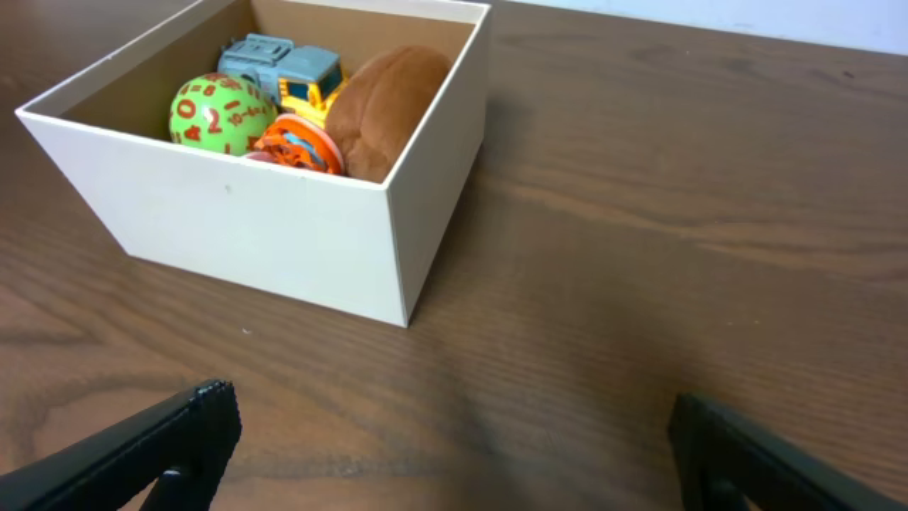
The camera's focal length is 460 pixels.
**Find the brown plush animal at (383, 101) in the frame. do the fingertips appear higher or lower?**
lower

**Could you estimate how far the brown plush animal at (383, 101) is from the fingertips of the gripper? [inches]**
8 inches

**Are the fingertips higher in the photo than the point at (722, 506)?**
yes

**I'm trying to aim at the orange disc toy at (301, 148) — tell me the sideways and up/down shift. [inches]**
3 inches left / 1 inch up

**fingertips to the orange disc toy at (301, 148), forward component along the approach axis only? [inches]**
7 inches

